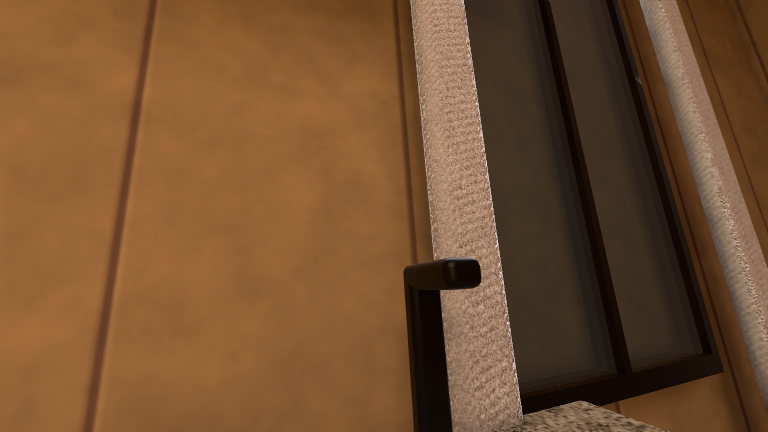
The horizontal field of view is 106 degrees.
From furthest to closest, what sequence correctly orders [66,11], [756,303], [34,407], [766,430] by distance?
[766,430] > [756,303] > [66,11] > [34,407]

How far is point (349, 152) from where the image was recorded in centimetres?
67.5

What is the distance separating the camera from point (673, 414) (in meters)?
0.821

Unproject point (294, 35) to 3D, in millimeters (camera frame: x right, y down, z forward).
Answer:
(-213, -430, 698)

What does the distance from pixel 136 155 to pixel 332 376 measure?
544mm

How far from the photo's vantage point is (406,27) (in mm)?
823

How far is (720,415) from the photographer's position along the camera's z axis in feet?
2.898

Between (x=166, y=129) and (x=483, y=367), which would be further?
(x=166, y=129)

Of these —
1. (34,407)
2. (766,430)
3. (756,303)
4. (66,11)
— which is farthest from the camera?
(766,430)

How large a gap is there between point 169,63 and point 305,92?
0.870ft

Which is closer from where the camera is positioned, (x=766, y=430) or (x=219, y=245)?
(x=219, y=245)

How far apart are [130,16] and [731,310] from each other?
1.917 m

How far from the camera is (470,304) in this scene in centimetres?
48.6

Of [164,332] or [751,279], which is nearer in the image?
[164,332]

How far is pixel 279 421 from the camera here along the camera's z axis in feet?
1.678

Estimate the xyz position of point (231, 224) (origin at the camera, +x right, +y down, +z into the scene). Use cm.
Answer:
(-29.0, 1.6, 55.8)

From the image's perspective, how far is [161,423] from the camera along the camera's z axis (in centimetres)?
46.0

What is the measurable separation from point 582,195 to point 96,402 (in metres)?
1.095

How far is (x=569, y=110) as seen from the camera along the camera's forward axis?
85.2cm

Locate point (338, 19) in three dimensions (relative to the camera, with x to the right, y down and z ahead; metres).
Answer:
(-0.117, -0.504, 0.751)

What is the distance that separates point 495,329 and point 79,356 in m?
0.652

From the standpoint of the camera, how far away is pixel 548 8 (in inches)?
36.85

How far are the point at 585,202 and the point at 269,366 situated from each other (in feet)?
2.807
